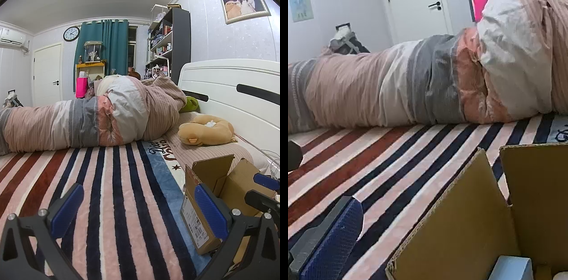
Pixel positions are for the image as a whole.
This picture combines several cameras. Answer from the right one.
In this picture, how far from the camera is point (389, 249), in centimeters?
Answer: about 39.7 cm
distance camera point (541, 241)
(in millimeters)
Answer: about 261 mm
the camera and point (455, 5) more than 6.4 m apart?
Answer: no
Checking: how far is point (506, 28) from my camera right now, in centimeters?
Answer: about 57.5 cm
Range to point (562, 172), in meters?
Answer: about 0.214 m
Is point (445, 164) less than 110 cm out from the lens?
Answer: yes
